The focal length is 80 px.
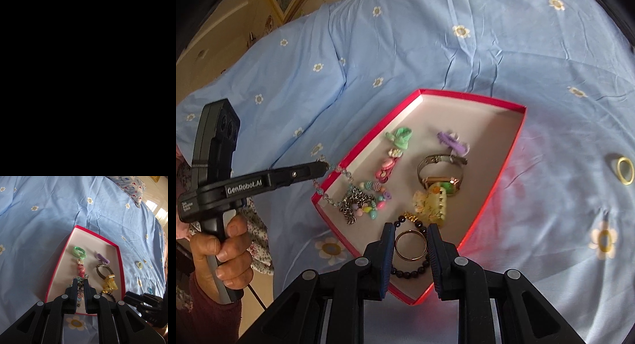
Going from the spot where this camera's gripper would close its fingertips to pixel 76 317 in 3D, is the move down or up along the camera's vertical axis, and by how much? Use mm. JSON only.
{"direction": "down", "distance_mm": 95}

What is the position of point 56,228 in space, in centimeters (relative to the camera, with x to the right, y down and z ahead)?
(-11.5, -13.3, 29.9)

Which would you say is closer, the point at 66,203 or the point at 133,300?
the point at 133,300

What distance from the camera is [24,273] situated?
0.517ft

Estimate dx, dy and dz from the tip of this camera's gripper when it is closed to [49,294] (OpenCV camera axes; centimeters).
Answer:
(-6.7, 3.8, 1.9)

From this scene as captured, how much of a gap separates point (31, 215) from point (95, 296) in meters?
0.434

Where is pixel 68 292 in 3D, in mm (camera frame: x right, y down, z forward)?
(-19, 40, 91)

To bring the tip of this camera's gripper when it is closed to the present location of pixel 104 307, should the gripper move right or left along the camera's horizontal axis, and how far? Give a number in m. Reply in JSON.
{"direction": "right", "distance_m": 0.026}

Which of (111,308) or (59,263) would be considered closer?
(111,308)

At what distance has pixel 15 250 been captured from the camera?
0.589ft

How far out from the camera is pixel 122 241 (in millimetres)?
436

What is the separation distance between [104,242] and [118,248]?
0.225ft

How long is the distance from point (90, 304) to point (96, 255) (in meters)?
0.220

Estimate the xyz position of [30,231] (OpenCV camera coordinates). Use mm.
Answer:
(-201, -110, 240)

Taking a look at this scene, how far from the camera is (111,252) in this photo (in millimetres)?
328

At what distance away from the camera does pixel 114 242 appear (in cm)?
38.3

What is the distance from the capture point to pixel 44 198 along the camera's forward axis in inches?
12.74

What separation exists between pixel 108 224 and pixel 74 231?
29.2 centimetres

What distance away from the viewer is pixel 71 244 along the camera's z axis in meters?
0.261

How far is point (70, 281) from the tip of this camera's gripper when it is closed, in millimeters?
67

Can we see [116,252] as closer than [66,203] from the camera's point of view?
Yes

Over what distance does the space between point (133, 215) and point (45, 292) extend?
745 millimetres

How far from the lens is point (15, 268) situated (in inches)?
6.19

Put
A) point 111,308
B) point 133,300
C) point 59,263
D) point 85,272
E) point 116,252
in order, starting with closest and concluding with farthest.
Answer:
point 111,308, point 133,300, point 59,263, point 85,272, point 116,252

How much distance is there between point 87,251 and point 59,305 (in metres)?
0.223

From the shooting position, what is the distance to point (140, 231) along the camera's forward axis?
1.760ft

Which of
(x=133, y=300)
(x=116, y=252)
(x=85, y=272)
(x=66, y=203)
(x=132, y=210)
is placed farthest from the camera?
(x=132, y=210)
